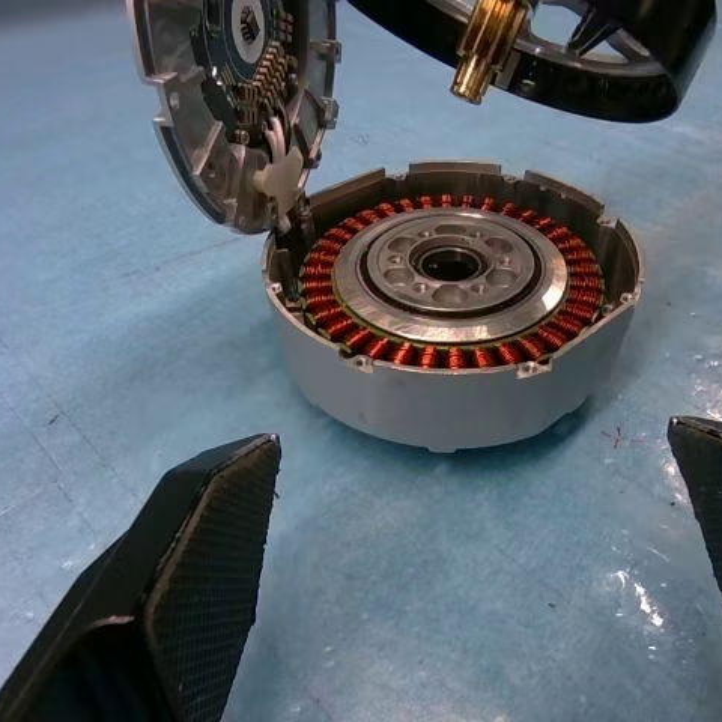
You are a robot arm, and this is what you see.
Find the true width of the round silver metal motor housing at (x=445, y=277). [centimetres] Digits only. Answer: 8.4
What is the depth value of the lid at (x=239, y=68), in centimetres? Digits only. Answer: 11.9
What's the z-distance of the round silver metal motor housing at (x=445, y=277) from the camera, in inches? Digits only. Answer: 6.0
